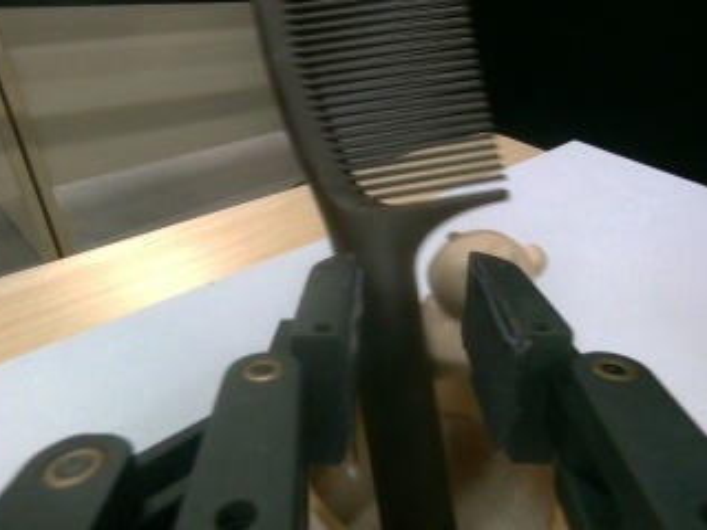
which is nearer, the spot at pixel (80, 54) or the spot at pixel (166, 186)
the spot at pixel (80, 54)
Is it the case that the spot at pixel (500, 65) lies farther from the camera than the spot at pixel (608, 109)? Return a boolean.
true
Which is further off, the spot at pixel (67, 122) or the spot at pixel (418, 471)?
the spot at pixel (67, 122)
How far does the spot at pixel (597, 219) lie from the point of view of this shot?
343 millimeters
What is the distance between the spot at pixel (608, 109) and the spot at pixel (67, 122), measured point to point?
1207 millimeters
how far apart the spot at pixel (500, 65) and the spot at pixel (597, 219)
894 millimeters
